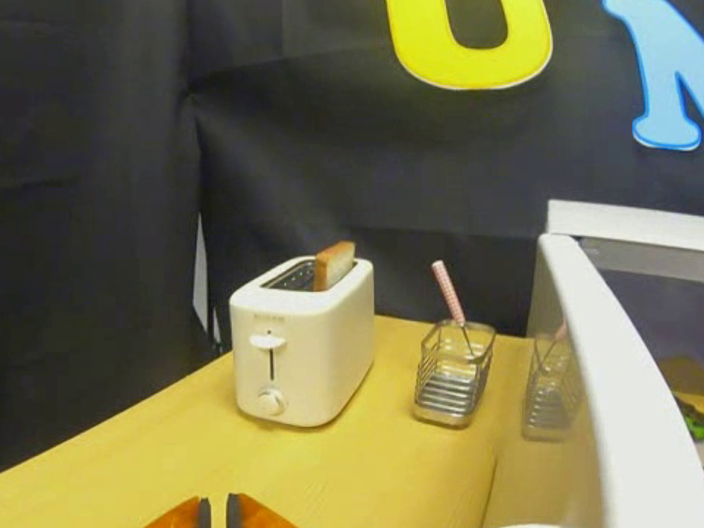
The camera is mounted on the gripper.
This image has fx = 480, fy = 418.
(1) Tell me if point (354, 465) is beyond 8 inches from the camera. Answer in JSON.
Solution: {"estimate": true}
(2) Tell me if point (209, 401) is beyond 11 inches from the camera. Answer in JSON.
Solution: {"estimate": true}
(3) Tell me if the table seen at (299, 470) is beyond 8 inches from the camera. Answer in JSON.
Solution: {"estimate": true}
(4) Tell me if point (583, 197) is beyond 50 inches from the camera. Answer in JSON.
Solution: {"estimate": false}
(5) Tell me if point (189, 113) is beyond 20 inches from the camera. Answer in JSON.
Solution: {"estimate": true}
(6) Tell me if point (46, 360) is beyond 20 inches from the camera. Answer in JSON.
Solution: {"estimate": true}
